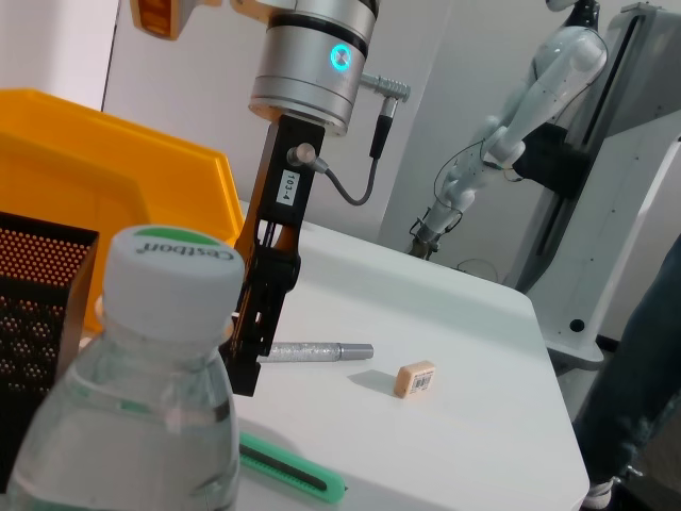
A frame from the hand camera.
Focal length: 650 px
<question>Locate a bottle with one point. Answer in JSON.</question>
<answer>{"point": [148, 384]}</answer>
<question>How wide is the eraser where the fingers would close on it in mm? Answer in JSON.</question>
<answer>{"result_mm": 32}</answer>
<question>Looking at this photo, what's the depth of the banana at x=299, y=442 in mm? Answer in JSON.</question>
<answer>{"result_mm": null}</answer>
